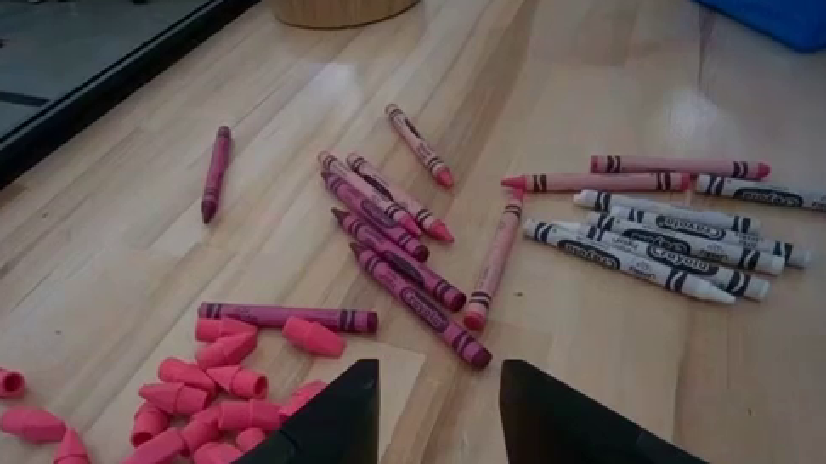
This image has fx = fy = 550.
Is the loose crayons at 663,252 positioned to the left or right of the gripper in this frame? right
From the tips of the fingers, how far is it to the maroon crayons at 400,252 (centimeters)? around 15.0 centimetres
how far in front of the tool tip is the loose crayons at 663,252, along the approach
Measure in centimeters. around 13.6 centimetres
